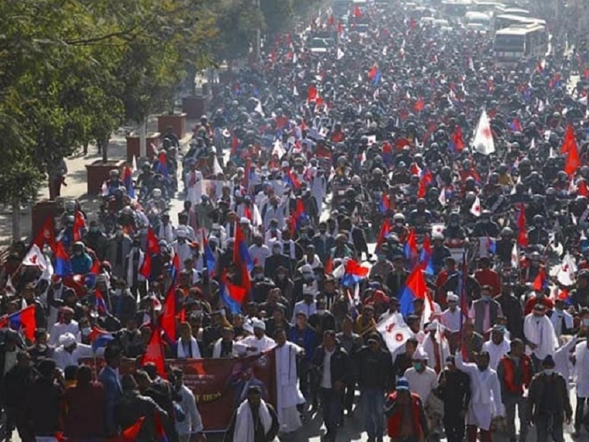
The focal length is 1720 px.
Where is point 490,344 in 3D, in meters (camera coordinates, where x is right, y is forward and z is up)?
(1.84, 16.16, -1.16)

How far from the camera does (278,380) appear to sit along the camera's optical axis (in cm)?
1609

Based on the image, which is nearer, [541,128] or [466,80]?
[541,128]

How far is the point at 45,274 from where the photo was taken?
2006 centimetres

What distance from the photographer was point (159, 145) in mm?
40332

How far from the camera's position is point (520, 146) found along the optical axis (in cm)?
3407

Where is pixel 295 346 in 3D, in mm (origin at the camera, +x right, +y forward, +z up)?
(8, 16063, -1168)

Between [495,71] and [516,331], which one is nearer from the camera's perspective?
[516,331]

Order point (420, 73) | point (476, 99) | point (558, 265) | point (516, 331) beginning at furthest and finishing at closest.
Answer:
point (420, 73), point (476, 99), point (558, 265), point (516, 331)

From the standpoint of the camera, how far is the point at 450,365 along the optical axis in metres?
15.1

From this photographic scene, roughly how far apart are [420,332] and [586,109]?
1196 inches

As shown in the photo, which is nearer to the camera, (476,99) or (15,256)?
(15,256)

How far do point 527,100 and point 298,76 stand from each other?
35.0 ft

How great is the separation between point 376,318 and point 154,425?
4.56 meters

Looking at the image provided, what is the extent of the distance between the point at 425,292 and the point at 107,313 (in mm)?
3411

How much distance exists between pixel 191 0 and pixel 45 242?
13558mm

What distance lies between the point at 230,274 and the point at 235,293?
672 millimetres

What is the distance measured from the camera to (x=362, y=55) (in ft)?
219

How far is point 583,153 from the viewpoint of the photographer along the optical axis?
33.7 meters

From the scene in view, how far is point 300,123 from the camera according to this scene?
3972cm

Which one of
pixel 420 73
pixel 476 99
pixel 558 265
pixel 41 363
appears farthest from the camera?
pixel 420 73

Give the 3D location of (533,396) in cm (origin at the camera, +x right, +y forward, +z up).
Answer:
(212, 1528, -156)

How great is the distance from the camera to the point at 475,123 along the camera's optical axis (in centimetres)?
4191
